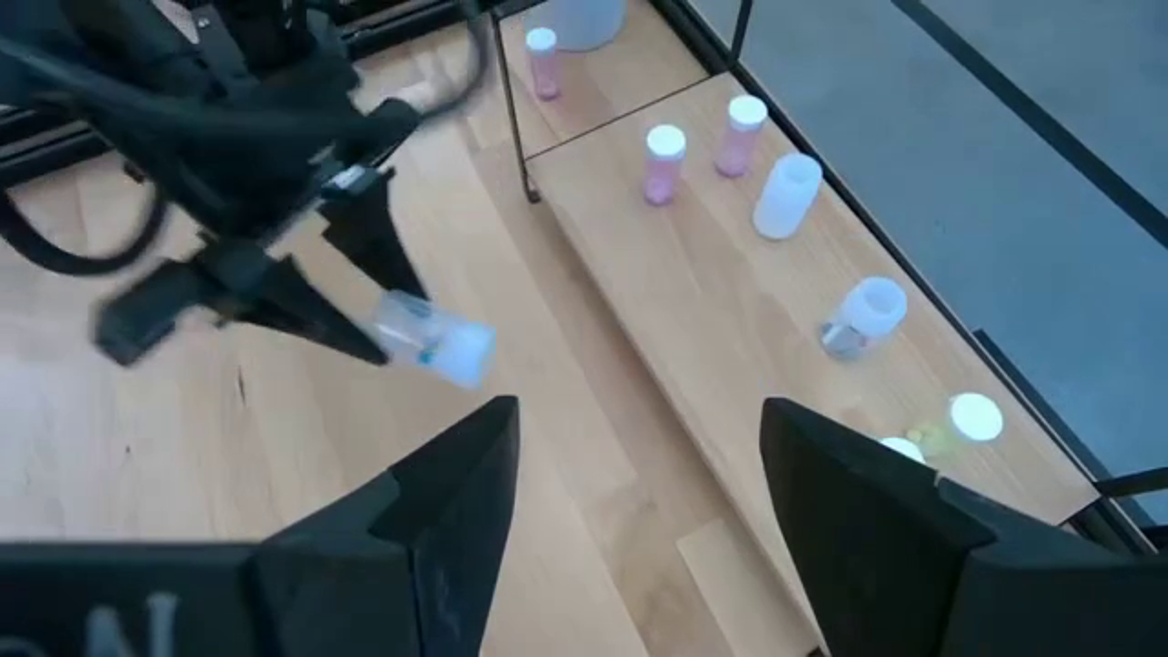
Operator: Quick question, how long is the small white bottle at pixel (796, 174)? (in millimetres) Return JSON.
Robot: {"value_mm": 61}
Operator: From the camera, how far is the ribbed whitish cap at pixel (975, 413)? (in millimetres) Return JSON.
Robot: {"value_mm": 318}
Operator: Check whether the width of the small white bottle at pixel (796, 174) is under 70 mm. Return JSON.
Robot: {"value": true}
